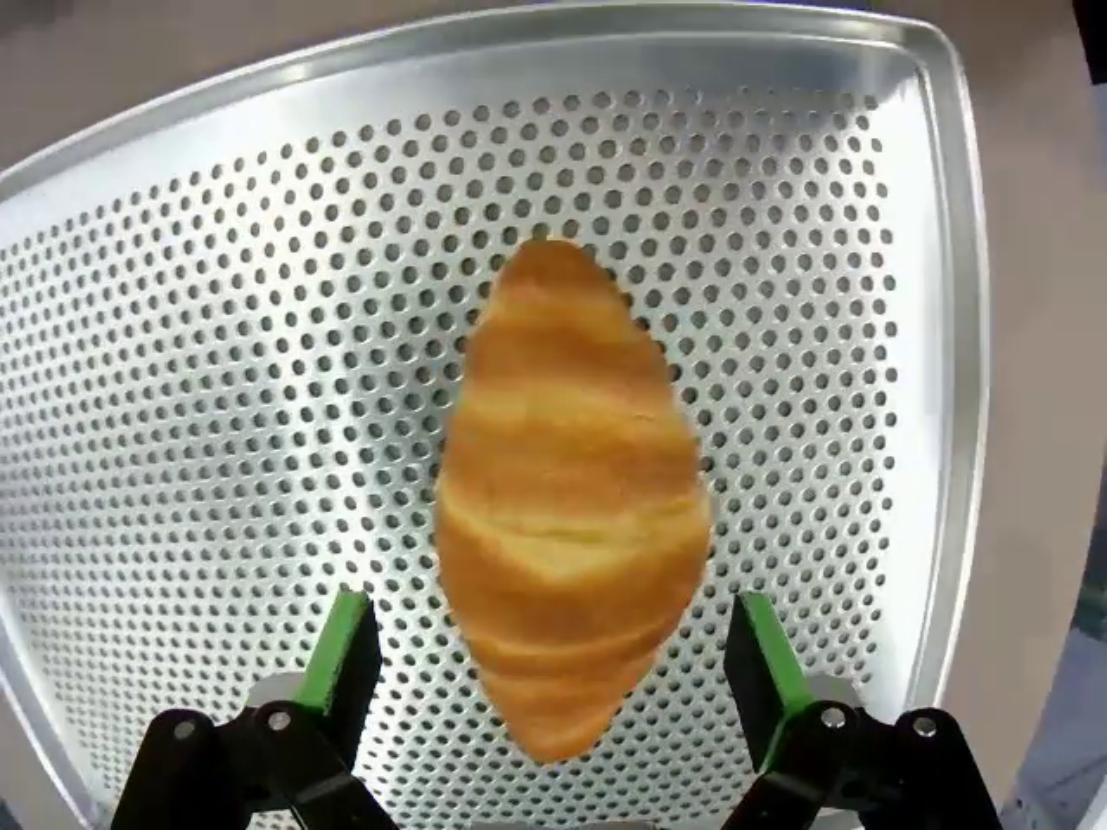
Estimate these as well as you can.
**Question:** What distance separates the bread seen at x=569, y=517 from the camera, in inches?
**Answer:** The bread seen at x=569, y=517 lies at roughly 5.1 in from the camera.

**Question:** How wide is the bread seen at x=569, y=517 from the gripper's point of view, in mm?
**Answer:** From the image, the width of the bread seen at x=569, y=517 is estimated at 63 mm.

